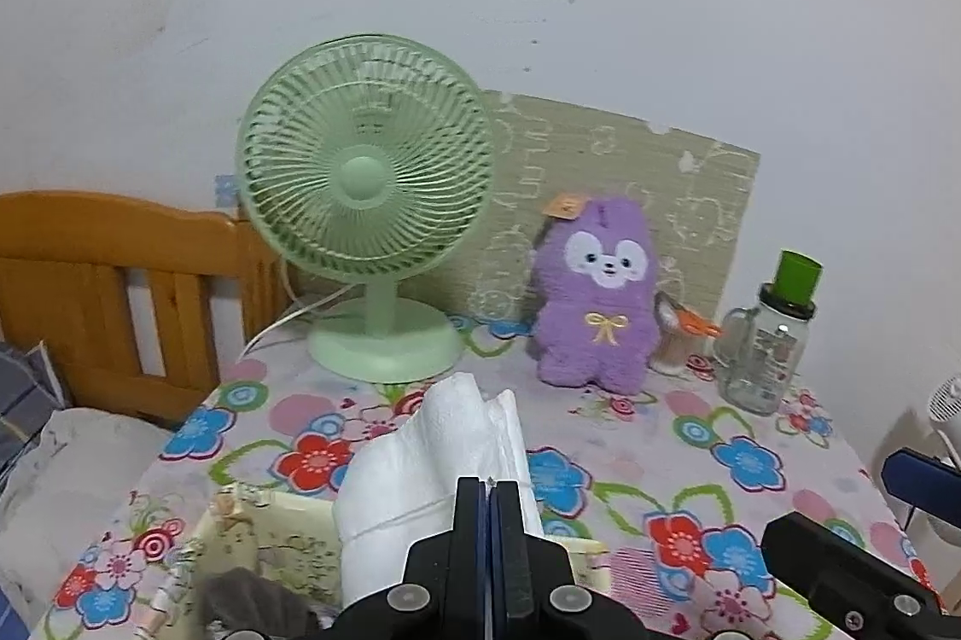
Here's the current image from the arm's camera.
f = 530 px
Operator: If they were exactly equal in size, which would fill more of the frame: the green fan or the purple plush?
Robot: the green fan
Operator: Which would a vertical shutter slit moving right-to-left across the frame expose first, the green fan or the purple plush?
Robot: the purple plush
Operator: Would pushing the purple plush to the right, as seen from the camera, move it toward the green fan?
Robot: no
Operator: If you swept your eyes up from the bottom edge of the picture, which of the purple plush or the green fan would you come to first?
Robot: the purple plush
